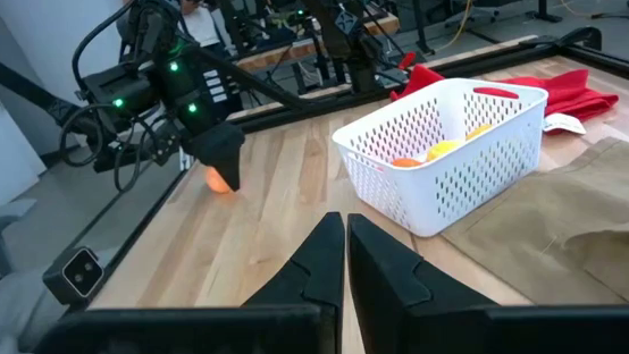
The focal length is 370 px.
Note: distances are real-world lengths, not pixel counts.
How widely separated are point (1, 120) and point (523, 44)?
13.783 ft

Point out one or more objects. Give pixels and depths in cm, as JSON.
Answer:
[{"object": "ball", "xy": [220, 180], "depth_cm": 56.3}]

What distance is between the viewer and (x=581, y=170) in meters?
0.346

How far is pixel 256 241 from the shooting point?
0.436 m

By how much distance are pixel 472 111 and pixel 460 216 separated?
16.9 centimetres

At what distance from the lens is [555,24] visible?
10.431 feet

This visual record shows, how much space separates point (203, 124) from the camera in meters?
0.495

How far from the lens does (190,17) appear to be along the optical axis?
182.2cm

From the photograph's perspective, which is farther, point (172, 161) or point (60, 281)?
point (172, 161)

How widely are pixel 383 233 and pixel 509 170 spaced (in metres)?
0.327

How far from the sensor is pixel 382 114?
1.471 ft

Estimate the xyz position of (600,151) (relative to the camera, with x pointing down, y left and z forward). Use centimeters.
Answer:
(-2.5, -28.5, 36.1)

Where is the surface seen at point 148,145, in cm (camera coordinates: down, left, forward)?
(-4.1, 21.8, 48.5)

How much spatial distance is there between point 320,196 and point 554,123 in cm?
30.2

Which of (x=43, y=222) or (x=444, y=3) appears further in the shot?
(x=444, y=3)

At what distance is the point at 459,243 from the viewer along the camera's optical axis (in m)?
0.335

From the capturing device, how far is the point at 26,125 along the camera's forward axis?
12.198 feet

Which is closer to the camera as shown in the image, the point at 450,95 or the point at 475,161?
the point at 475,161
